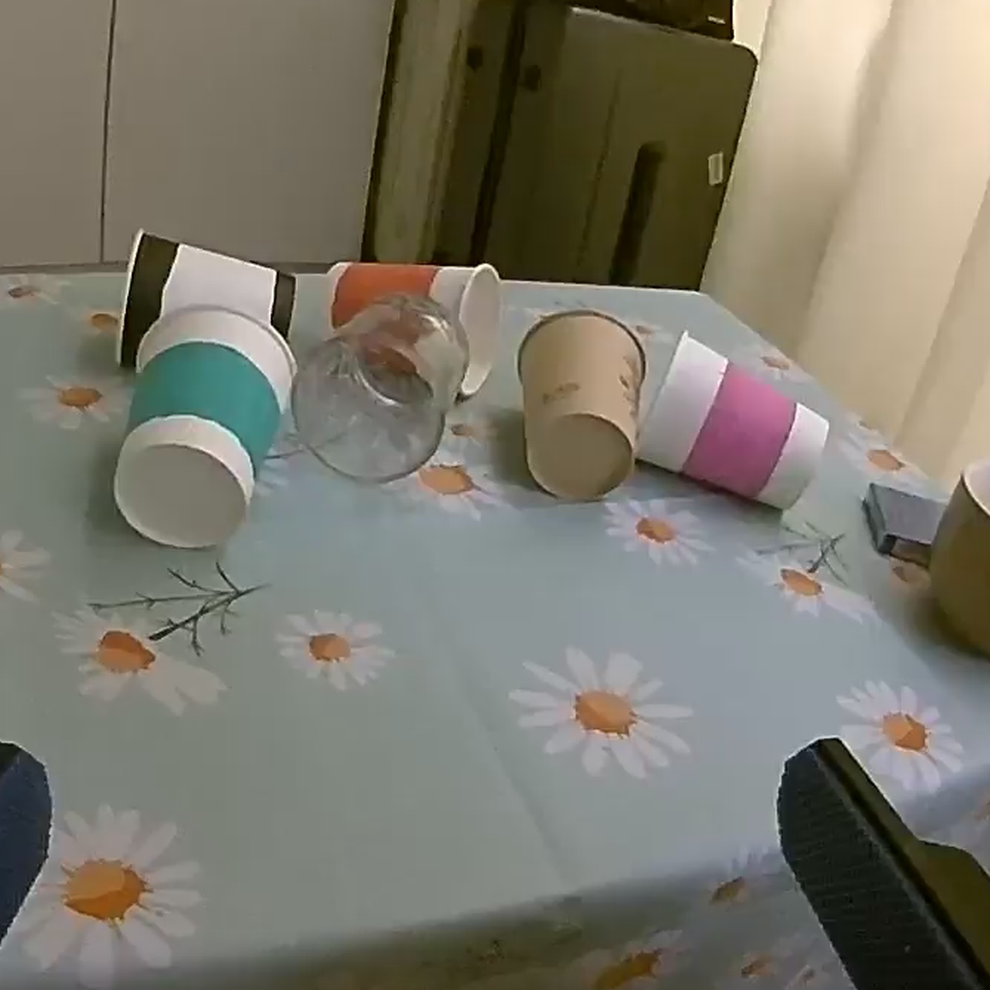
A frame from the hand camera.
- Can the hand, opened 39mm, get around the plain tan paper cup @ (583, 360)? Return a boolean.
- false
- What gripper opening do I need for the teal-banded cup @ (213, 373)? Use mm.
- around 59mm
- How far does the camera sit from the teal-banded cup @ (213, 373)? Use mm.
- around 366mm
